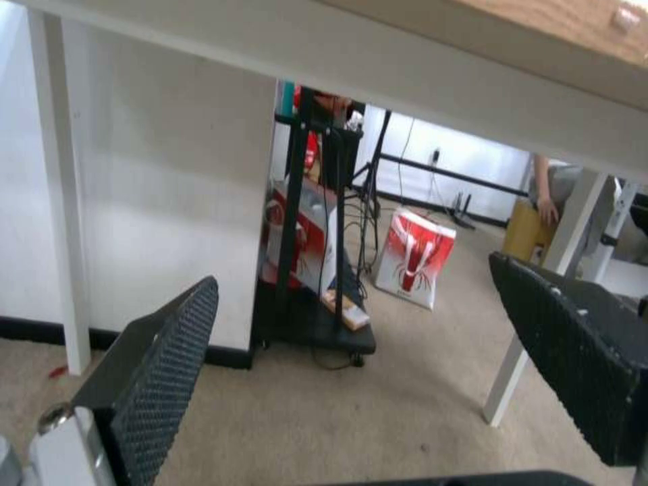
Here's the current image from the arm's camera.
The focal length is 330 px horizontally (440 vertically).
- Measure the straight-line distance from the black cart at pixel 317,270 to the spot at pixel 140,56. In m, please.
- 0.674 m
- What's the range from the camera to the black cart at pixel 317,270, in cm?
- 111.6 cm
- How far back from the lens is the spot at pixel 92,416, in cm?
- 6.4 cm
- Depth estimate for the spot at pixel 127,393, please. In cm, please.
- 6.8 cm
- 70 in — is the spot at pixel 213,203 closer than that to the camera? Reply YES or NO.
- YES
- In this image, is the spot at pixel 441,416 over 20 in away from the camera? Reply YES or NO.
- YES
